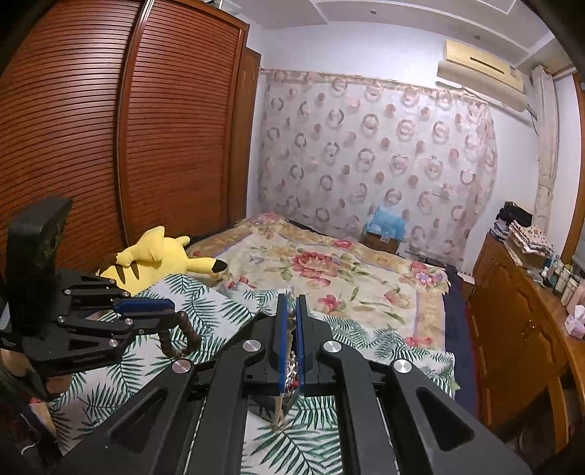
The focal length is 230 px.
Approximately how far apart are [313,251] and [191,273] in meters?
0.73

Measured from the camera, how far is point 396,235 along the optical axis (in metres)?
1.84

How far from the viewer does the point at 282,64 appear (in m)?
1.78

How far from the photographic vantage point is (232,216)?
1580 millimetres

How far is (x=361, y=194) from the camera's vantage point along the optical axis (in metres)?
1.98

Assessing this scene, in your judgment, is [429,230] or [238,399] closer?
[238,399]

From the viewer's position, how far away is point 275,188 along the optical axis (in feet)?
7.72

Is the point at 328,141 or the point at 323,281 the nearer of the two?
the point at 323,281

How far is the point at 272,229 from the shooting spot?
58.94 inches

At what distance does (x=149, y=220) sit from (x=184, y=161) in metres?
0.36

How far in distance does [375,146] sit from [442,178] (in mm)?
665

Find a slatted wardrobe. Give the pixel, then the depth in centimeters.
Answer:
(109, 145), 65.0 centimeters

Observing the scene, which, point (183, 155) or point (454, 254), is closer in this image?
point (183, 155)

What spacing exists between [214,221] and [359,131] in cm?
145.9

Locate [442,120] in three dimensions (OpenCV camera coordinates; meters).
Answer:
(1.295, -1.079, 1.374)

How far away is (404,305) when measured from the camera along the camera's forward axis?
0.94m

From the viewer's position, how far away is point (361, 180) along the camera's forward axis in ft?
6.34

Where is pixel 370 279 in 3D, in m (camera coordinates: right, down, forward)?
(0.416, 0.173, 1.123)
